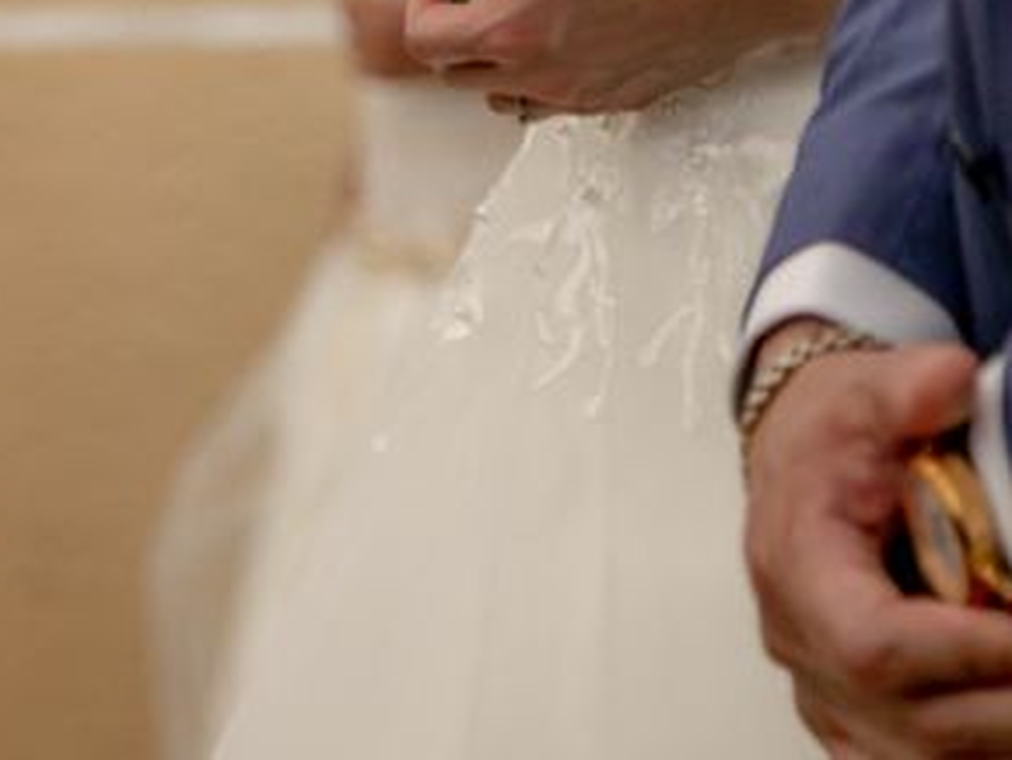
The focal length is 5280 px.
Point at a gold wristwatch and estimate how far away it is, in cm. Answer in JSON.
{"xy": [957, 534], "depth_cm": 153.4}
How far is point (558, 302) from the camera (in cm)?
215.7
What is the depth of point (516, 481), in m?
2.119
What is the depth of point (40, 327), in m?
4.234
